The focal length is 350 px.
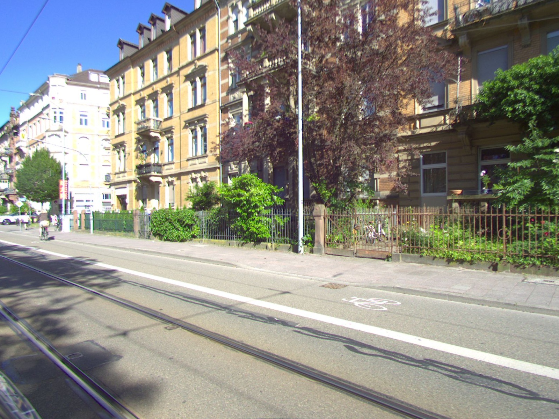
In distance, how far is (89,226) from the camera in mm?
24780

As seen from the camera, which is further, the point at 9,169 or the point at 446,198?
the point at 9,169

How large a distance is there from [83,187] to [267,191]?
46.0 meters

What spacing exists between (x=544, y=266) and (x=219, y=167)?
19.7 meters

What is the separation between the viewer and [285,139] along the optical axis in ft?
49.1

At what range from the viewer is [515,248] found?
8123 millimetres

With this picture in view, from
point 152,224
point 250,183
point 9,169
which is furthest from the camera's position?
point 9,169

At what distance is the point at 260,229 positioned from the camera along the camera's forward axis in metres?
12.8

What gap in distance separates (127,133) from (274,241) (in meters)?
26.3

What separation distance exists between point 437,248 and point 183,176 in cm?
2146

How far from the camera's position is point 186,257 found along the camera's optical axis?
458 inches

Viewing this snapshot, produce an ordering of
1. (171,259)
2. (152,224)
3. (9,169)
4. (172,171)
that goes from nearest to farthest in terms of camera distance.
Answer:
(171,259) → (152,224) → (172,171) → (9,169)

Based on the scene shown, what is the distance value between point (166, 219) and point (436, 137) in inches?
501

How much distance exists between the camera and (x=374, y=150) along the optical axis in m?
11.6

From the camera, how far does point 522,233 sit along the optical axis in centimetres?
944

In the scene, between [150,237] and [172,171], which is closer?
[150,237]

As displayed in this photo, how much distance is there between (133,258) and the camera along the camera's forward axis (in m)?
11.6

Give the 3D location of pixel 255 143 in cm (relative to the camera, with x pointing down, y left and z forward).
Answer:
(-264, 99, 1433)

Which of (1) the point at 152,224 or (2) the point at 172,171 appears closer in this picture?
(1) the point at 152,224

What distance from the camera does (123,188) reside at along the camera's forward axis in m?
33.7

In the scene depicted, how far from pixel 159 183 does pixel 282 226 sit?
1902 cm

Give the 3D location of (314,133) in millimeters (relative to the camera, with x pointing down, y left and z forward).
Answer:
(-2542, -1220, 12069)

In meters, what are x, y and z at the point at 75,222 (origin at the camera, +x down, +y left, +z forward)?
(0.98, 15.36, 26.09)
